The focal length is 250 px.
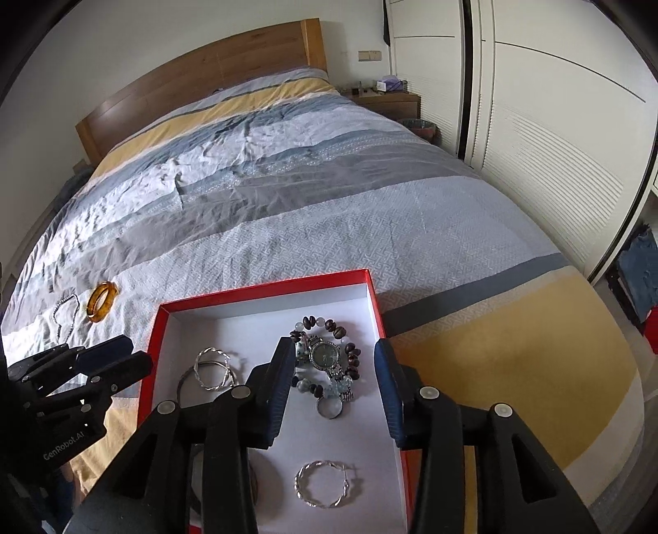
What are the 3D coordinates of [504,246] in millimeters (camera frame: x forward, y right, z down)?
(244, 195, -38)

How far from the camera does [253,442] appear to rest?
0.065 metres

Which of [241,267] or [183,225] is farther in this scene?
[183,225]

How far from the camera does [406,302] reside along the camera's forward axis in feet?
0.702

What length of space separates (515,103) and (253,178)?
1.026 m

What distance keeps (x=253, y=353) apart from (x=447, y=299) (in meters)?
0.177

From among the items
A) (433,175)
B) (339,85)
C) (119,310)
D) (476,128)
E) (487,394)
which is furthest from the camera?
(339,85)

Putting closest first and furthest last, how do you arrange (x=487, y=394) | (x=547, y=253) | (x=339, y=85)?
(x=487, y=394) → (x=547, y=253) → (x=339, y=85)

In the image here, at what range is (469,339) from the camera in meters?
0.182

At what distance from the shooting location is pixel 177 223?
0.354m

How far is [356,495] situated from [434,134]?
5.368ft

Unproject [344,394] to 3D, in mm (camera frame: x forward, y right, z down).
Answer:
(174, 7, 85)

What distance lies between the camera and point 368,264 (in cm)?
24.6

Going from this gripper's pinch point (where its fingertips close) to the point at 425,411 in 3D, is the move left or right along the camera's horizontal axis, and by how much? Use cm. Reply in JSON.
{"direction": "right", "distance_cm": 2.8}

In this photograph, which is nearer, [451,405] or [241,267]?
[451,405]

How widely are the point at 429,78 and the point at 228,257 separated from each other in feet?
5.002

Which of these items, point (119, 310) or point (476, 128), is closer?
point (119, 310)

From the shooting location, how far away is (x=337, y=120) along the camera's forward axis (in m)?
0.587

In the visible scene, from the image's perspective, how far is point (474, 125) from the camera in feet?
3.069

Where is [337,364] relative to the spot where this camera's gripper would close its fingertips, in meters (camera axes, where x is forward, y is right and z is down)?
(0.055, 0.001, 0.027)

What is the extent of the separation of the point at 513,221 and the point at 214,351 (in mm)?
383

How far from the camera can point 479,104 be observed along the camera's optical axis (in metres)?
0.830

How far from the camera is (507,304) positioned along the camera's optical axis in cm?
19.7

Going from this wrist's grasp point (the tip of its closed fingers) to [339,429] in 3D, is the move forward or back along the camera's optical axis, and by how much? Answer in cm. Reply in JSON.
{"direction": "forward", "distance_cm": 3.2}

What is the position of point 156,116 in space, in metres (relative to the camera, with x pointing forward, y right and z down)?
(1.088, -1.175, -1.076)

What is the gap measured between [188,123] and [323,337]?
1321mm

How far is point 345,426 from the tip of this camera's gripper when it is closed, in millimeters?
77
